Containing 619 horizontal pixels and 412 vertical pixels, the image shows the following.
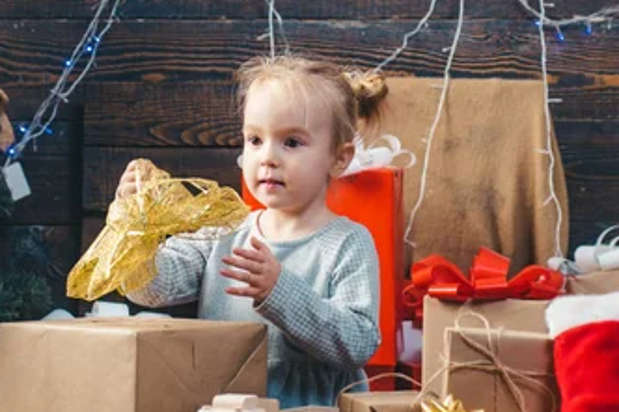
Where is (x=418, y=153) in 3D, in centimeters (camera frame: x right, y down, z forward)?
(24, -12, 307)

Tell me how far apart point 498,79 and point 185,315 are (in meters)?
0.94

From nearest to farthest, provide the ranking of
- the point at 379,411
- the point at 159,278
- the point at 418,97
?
the point at 379,411
the point at 159,278
the point at 418,97

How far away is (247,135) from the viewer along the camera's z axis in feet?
6.72

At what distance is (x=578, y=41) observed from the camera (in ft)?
10.6

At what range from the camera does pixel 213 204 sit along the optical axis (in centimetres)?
184

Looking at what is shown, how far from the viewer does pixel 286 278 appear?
1.80 metres

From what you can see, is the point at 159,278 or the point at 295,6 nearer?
the point at 159,278

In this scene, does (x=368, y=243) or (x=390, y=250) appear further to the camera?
(x=390, y=250)

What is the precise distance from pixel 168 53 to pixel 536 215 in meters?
0.93

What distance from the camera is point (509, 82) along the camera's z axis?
10.2 feet

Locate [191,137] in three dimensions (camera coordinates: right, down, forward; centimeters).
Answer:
(-28, -16, 319)

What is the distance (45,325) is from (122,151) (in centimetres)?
160

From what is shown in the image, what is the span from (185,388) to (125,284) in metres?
0.33

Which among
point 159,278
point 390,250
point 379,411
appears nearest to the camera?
point 379,411

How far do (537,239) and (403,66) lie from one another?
51 cm

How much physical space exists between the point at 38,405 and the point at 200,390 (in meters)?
0.19

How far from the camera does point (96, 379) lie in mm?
1525

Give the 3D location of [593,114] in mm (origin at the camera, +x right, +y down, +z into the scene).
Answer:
(667, -215, 3228)

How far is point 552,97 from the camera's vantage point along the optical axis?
3.22 meters

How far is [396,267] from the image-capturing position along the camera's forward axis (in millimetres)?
2608

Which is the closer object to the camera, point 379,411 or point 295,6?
point 379,411

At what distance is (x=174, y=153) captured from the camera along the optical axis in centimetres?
319
